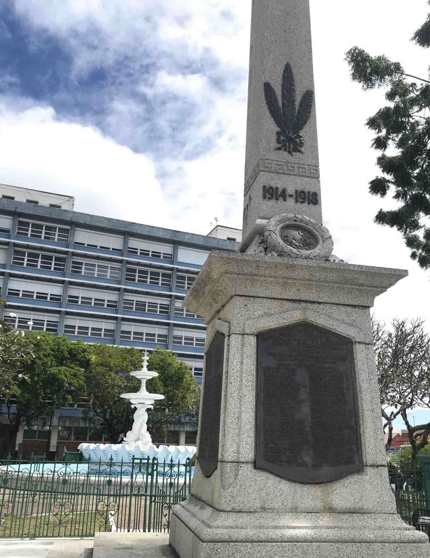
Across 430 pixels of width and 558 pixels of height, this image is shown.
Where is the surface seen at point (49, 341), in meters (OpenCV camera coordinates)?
(-12.83, 4.85, 40.00)

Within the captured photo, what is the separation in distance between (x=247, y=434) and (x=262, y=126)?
3.82 meters

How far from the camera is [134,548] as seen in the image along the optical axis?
17.9 ft

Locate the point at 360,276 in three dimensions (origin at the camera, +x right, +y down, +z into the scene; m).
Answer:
(1.51, -0.02, 5.34)

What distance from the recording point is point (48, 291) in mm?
52943

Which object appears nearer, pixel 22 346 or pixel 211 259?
pixel 211 259

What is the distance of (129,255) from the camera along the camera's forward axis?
56700 mm

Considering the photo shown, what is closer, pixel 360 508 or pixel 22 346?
pixel 360 508

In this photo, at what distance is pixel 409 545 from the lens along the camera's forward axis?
4472 mm

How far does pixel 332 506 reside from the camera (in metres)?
4.67

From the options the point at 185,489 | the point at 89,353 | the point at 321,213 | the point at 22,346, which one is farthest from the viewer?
the point at 89,353

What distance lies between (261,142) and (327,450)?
12.3 ft

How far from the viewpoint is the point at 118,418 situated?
1662 inches

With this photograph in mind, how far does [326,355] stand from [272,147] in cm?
279

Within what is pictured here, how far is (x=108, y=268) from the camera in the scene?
5598cm

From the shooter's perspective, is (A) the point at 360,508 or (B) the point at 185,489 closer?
(A) the point at 360,508

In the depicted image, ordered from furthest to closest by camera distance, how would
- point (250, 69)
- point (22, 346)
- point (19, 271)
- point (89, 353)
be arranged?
point (19, 271)
point (89, 353)
point (22, 346)
point (250, 69)

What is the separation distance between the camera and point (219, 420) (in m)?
5.01

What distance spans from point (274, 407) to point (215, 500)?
39.1 inches

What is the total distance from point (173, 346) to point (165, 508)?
4555 cm

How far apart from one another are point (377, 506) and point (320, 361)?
1408 millimetres

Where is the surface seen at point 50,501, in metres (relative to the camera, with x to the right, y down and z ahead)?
(-3.22, 4.36, 10.10)

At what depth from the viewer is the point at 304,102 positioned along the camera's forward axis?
22.5 feet
